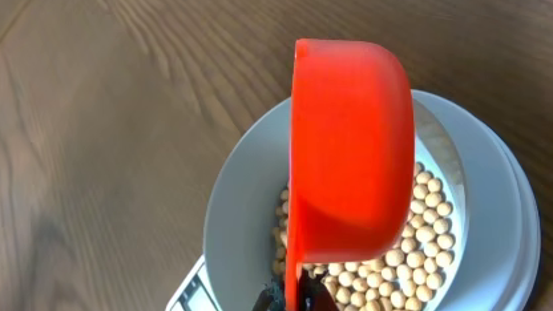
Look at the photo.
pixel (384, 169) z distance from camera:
9.1 cm
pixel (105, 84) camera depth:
49.6 cm
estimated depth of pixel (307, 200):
9.0 cm
